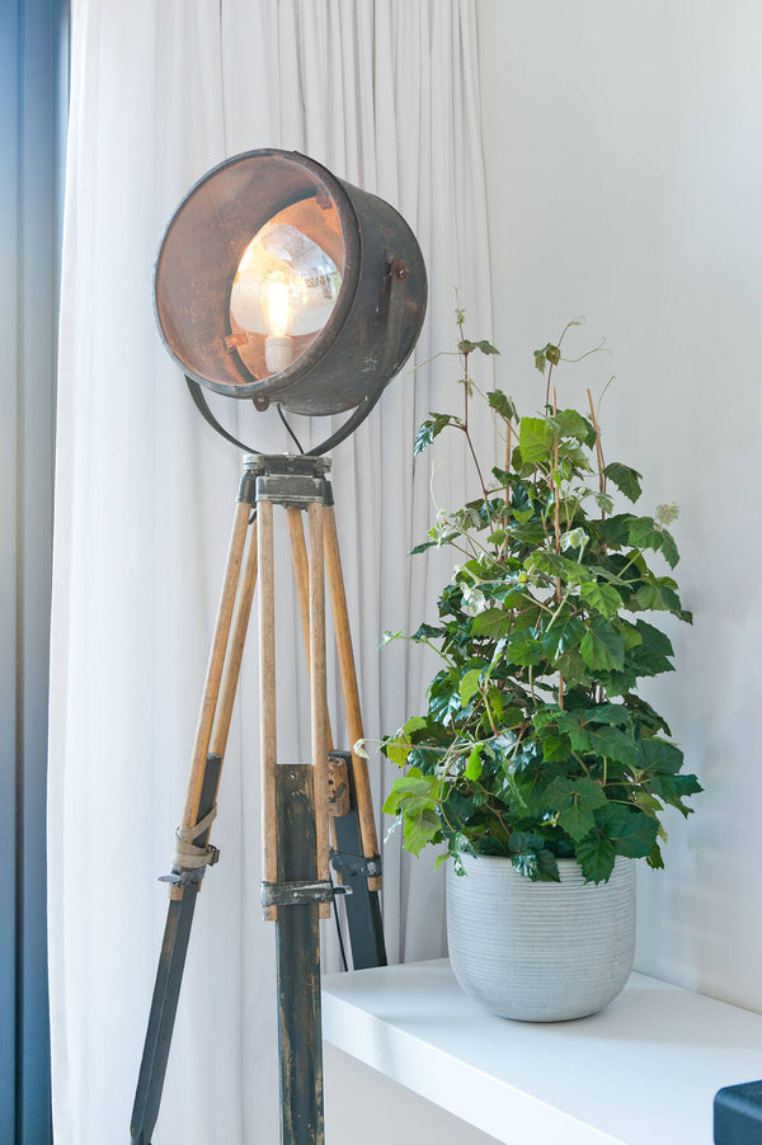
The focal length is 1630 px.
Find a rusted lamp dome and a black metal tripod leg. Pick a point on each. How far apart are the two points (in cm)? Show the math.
Rusted lamp dome: pixel (288, 287), depth ≈ 245.3 cm
Black metal tripod leg: pixel (358, 881), depth ≈ 244.4 cm
Difference in the image plane ≈ 90.0 cm
Depth difference = 245.3 − 244.4 = 0.9 cm
Total distance = √(difference in the image plane² + depth difference²) = √(90.0² + 0.9²) = 90.0 cm
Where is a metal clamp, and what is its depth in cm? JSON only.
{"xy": [296, 893], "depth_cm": 218.5}
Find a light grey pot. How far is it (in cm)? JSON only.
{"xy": [540, 938], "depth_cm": 214.7}
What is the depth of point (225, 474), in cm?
262.8
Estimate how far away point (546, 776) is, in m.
2.15
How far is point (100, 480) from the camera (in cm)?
254.9
